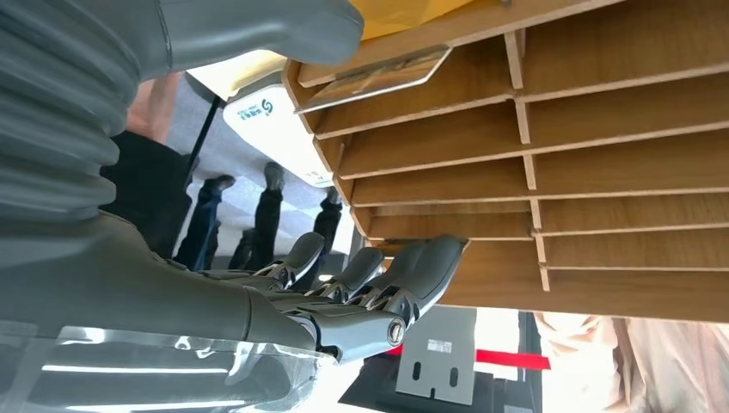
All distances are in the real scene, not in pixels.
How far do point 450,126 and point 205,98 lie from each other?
1625 mm

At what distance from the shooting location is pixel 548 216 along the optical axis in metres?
0.191

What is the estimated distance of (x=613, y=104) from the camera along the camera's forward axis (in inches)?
5.90

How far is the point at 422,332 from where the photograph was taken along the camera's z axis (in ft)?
3.612

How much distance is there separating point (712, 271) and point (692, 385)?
54.9 centimetres

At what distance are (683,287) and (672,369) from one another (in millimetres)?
546

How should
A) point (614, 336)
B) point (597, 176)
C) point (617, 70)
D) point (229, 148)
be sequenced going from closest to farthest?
point (617, 70) < point (597, 176) < point (614, 336) < point (229, 148)

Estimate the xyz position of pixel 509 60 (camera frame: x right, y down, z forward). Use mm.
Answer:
(56, -58, 141)

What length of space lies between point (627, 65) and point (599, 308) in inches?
5.44

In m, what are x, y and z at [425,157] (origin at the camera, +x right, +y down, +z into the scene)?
(0.031, -0.027, 0.187)

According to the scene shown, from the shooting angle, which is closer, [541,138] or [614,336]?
[541,138]

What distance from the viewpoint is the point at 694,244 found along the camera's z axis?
178mm

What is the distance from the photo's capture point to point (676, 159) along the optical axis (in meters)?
0.155

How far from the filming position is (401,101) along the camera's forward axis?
0.174m

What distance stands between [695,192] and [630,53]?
0.066m

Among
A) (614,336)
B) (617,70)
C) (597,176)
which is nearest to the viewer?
(617,70)

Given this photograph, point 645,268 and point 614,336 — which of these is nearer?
point 645,268

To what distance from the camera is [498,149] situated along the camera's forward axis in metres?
0.169

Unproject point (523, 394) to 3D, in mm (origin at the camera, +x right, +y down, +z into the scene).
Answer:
(466, 537, 1077)

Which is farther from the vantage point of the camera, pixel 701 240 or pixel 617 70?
pixel 701 240

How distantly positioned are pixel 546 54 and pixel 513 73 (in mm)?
19

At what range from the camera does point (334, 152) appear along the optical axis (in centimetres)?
21.1

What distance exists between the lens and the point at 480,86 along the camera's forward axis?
0.511 ft
